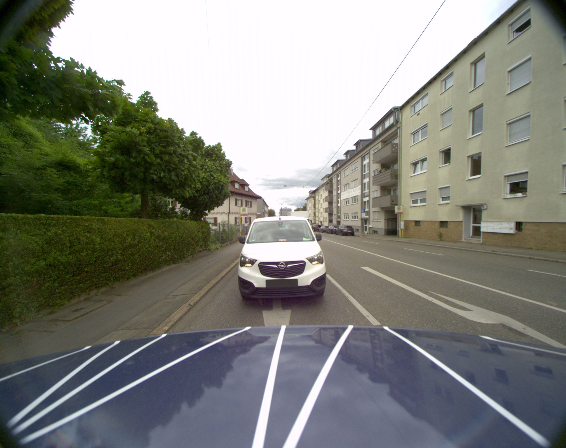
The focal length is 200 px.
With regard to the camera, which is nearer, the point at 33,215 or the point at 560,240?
the point at 33,215

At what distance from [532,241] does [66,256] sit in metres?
17.8

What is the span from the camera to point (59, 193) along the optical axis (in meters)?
8.18

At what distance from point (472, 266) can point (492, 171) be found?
865cm

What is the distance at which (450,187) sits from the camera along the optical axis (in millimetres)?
14934

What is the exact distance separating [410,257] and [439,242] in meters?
8.36

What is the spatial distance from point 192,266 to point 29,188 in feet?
19.2

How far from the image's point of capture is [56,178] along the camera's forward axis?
25.2 ft

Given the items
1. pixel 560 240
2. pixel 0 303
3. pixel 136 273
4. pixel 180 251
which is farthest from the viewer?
pixel 560 240

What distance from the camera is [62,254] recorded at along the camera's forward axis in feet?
11.1

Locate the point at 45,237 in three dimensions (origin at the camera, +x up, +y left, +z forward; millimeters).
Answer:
(-175, 3870, 3228)

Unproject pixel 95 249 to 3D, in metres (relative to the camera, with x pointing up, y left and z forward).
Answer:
(-0.47, 3.80, 4.00)

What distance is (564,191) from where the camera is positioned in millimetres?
9048

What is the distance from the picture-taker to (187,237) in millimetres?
7955

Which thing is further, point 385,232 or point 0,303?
point 385,232

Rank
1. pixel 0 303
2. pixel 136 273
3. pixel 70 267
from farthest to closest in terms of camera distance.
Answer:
pixel 136 273 > pixel 70 267 > pixel 0 303

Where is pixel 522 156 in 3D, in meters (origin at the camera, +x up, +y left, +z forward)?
(3.64, -12.60, 10.49)

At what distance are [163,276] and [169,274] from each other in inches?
9.7

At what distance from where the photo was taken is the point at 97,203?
8563 mm

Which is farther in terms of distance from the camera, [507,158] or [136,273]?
[507,158]

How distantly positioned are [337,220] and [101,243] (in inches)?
1596

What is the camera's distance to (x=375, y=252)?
436 inches

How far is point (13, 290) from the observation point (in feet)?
9.17
